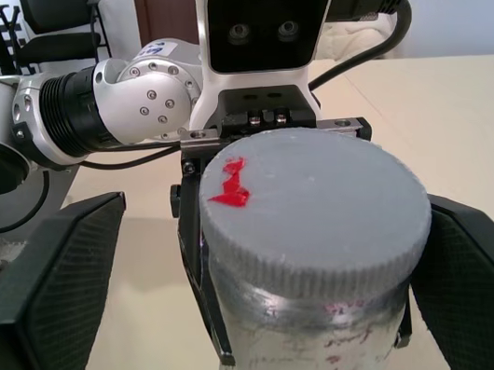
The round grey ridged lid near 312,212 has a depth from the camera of 7.1 centimeters.
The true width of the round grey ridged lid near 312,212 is 4.5 centimeters.
